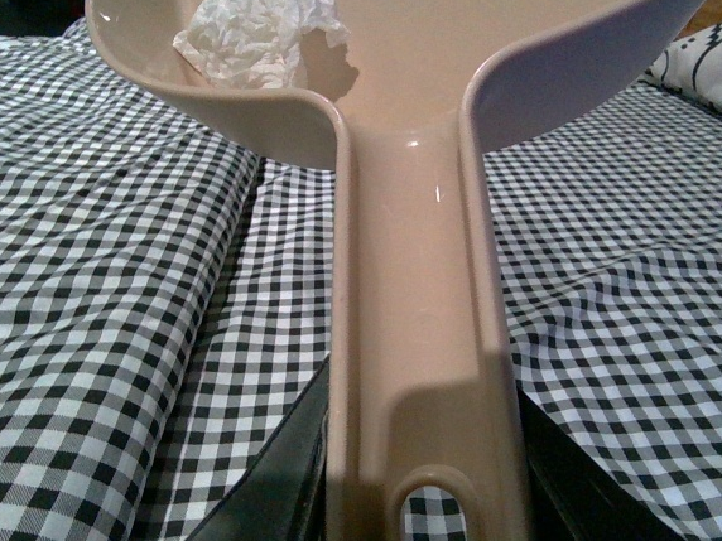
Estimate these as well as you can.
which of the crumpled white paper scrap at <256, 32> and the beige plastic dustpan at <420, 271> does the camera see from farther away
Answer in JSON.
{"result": "crumpled white paper scrap"}
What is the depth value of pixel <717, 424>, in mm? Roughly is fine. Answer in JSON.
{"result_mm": 359}
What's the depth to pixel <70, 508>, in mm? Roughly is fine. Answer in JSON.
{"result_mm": 239}
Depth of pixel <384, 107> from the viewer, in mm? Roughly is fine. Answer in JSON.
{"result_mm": 177}
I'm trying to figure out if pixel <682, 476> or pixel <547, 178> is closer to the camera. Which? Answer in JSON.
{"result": "pixel <682, 476>"}
